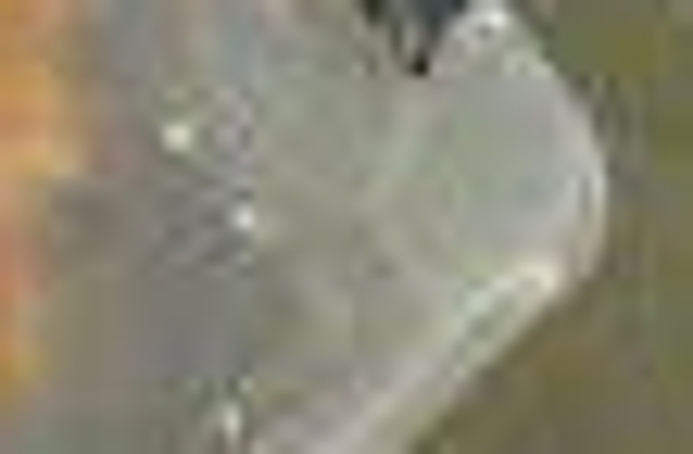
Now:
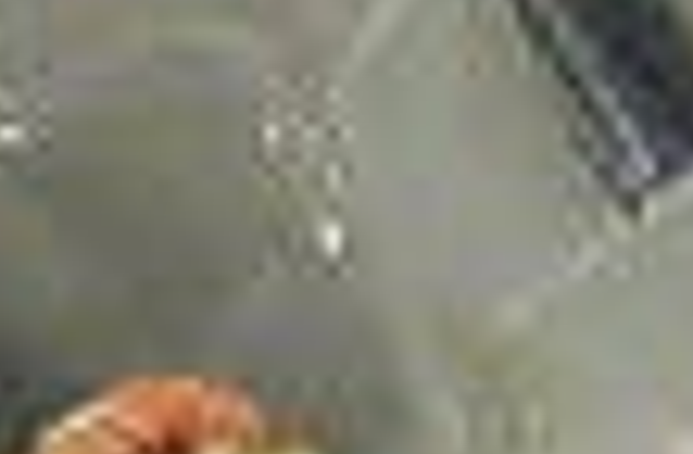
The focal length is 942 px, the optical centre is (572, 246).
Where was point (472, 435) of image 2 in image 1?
[358, 316]
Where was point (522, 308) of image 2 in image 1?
[369, 188]
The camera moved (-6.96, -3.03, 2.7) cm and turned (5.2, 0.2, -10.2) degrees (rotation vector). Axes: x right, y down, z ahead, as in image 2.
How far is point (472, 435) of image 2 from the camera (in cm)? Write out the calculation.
Match in image 1: (358, 316)
Lens distortion: small
Without the rotation = (358, 316) rotated by (-5.2, -0.2, 10.2) degrees = (336, 363)
Parallax in x = 336 - 472 = -136 px
Pixels from centre = 336 - 572 = -236 px
Depth = (focal length * move right - pixels from centre * move ahead) / parallax = (942 * (-6.96) - (-236) * 2.7) / (-136) = (-6556.32 - (-637.2)) / (-136) = -5919.12 / (-136) = 43.5 cm
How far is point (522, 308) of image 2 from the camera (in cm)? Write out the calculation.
Match in image 1: (369, 188)
Lens distortion: small
Without the rotation = (369, 188) rotated by (-5.2, -0.2, 10.2) degrees = (372, 238)
Parallax in x = 372 - 522 = -150 px
Pixels from centre = 372 - 572 = -200 px
Depth = (focal length * move right - pixels from centre * move ahead) / parallax = (942 * (-6.96) - (-200) * 2.7) / (-150) = (-6556.32 - (-540)) / (-150) = -6016.32 / (-150) = 40.1 cm
